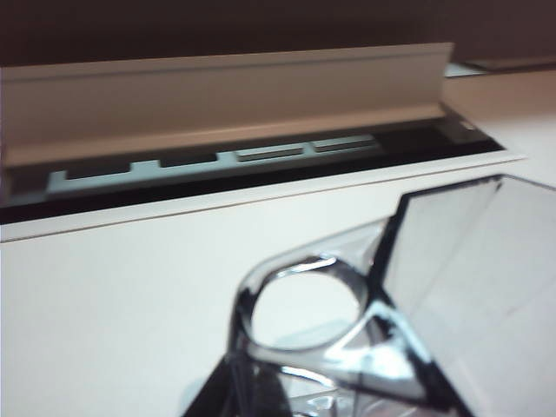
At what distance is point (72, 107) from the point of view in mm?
285

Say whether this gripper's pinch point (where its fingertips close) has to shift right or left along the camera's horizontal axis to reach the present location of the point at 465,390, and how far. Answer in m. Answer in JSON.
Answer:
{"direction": "right", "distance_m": 0.086}

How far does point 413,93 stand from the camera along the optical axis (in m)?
0.38

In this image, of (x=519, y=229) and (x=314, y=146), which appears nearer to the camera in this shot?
(x=519, y=229)

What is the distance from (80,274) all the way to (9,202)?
0.281ft

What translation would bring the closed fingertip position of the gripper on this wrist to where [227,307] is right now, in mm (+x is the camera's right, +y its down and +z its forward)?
(-20, 10, 100)

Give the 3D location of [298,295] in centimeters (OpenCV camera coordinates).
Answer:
(0.7, 4.4, 20.3)

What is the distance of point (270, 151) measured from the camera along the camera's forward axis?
0.31 m

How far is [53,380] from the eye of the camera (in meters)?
0.16

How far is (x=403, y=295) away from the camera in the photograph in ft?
0.69

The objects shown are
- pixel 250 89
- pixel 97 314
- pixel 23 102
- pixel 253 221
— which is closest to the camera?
pixel 97 314

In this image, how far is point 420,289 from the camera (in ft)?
0.70

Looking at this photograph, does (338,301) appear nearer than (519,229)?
Yes

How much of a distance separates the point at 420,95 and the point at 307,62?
0.410ft

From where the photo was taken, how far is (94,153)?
0.29 m

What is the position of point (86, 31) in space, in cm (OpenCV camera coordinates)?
(-14.8, -13.2, 29.5)

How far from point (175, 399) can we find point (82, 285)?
8.0 centimetres

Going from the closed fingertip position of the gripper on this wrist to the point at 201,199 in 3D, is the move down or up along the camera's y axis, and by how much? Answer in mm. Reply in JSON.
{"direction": "up", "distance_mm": 45}

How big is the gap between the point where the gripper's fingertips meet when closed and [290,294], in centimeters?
10.9

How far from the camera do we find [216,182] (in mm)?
275

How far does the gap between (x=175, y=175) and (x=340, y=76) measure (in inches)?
6.59

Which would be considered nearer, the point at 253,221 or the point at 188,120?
the point at 253,221

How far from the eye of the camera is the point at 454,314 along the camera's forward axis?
0.20 m

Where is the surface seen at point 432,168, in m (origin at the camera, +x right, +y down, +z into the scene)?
(0.113, -0.032, 0.305)

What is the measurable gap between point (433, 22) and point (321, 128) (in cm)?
15.8

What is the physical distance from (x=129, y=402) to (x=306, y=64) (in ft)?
0.89

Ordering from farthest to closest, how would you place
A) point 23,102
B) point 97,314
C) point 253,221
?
1. point 23,102
2. point 253,221
3. point 97,314
